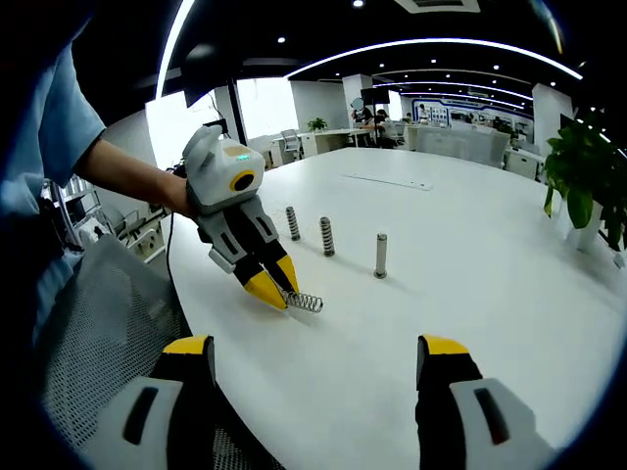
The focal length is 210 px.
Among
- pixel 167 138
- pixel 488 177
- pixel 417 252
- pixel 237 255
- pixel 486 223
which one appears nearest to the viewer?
pixel 237 255

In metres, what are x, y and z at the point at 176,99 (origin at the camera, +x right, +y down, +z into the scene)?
(-2.930, -3.001, 2.770)

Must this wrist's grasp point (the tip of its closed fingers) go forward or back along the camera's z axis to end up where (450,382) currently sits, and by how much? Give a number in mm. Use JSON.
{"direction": "back", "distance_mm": 67}

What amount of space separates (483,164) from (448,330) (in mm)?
998

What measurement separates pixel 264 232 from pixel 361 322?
0.145 meters

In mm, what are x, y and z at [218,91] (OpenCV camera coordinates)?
(-2182, -3366, 3294)

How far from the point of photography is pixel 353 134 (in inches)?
140.93

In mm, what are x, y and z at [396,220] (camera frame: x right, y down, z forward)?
(147, -41, 363)

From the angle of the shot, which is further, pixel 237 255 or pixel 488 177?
pixel 488 177

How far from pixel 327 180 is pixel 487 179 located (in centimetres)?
58.4

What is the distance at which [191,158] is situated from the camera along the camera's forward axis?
0.144m

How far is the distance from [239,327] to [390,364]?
6.49 inches

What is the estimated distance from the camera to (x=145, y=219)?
7.992ft

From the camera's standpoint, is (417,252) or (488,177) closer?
(417,252)

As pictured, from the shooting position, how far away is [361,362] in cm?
16.0

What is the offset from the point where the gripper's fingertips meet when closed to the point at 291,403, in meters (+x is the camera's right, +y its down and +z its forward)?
(-0.026, 0.073, 0.008)

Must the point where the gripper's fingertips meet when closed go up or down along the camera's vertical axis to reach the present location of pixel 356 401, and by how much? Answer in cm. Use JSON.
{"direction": "down", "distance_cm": 6.7}

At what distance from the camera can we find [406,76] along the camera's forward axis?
4.384m

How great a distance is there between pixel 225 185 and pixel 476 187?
25.39 inches

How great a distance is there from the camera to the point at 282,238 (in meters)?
0.369

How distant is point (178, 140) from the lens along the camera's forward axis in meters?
3.195

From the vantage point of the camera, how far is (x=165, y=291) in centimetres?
27.1

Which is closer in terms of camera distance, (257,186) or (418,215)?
(257,186)

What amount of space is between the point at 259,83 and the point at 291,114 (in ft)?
4.019

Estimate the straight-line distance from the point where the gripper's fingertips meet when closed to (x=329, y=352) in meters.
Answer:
0.064

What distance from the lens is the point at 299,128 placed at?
4.901 metres

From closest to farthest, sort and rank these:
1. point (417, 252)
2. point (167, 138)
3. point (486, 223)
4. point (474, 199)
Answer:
point (417, 252), point (486, 223), point (474, 199), point (167, 138)
